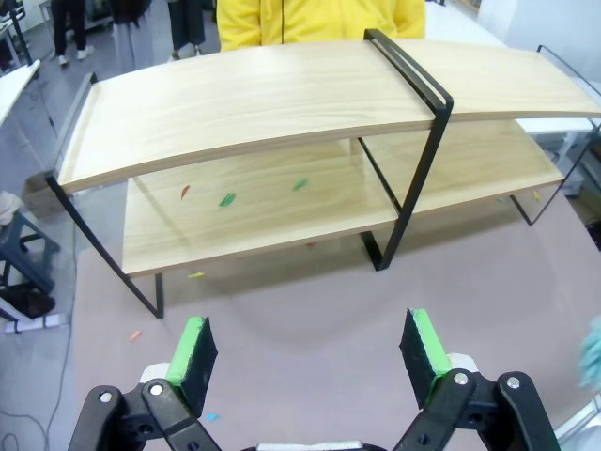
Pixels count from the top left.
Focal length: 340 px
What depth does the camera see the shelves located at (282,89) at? Somewhere near 351 mm.
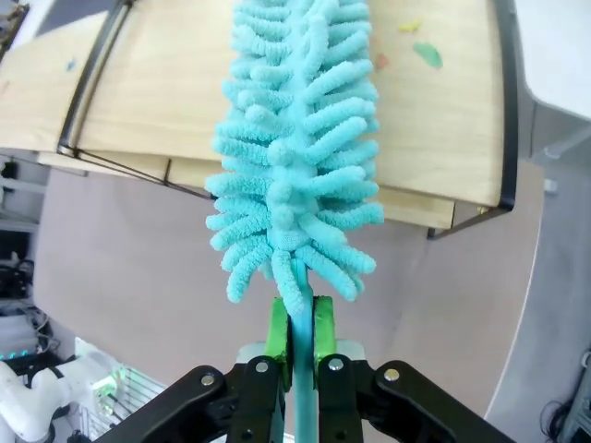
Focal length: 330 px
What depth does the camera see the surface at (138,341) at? Somewhere near 660 mm.
